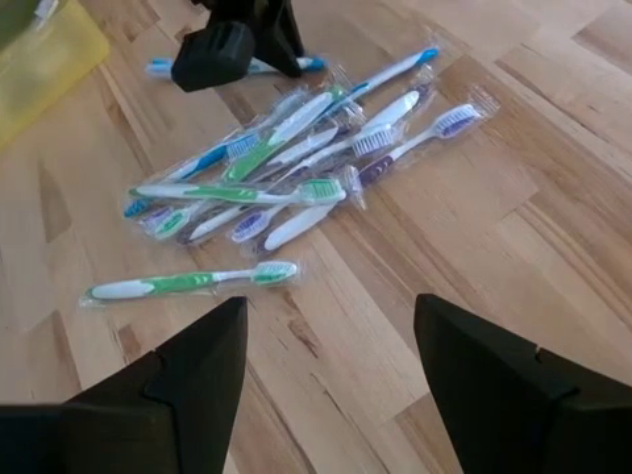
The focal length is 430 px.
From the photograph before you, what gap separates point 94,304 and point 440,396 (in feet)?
1.073

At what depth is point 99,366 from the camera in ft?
1.046

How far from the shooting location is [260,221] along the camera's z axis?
0.318m

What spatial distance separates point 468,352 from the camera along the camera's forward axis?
0.081 m

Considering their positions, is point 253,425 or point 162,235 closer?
point 253,425

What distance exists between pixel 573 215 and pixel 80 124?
1.475 feet

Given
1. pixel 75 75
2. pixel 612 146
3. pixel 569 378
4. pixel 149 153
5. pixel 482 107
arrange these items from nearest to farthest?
pixel 569 378 → pixel 612 146 → pixel 482 107 → pixel 149 153 → pixel 75 75

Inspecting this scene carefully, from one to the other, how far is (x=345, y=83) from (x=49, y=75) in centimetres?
33.2

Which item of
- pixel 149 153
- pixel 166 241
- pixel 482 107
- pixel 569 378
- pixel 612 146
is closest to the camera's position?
pixel 569 378

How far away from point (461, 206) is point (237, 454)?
215mm

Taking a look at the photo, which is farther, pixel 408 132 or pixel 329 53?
pixel 329 53

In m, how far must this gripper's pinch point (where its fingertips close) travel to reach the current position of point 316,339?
0.176

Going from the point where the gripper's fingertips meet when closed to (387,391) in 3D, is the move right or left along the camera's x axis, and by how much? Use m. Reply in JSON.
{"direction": "right", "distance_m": 0.037}

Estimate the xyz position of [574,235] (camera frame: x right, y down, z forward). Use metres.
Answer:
(0.152, -0.001, 0.257)

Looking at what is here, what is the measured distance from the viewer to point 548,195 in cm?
27.0

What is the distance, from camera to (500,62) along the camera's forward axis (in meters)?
0.314

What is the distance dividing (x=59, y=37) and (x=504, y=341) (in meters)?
0.523

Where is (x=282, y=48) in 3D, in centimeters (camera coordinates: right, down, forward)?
(-2.7, -15.1, 34.0)

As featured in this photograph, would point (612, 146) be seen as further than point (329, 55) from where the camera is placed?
No

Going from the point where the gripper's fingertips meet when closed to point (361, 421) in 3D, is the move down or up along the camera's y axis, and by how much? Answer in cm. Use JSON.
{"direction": "down", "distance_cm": 9.1}

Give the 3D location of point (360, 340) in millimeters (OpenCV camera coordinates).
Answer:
(27, 65, 270)

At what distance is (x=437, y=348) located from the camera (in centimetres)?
9.3

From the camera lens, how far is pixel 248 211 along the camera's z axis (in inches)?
12.89

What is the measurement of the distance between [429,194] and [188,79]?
177 mm

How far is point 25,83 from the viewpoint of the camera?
44.0 centimetres

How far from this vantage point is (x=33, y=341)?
34.7 cm

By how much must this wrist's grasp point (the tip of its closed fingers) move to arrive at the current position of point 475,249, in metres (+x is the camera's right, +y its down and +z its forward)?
(0.094, -0.011, 0.161)
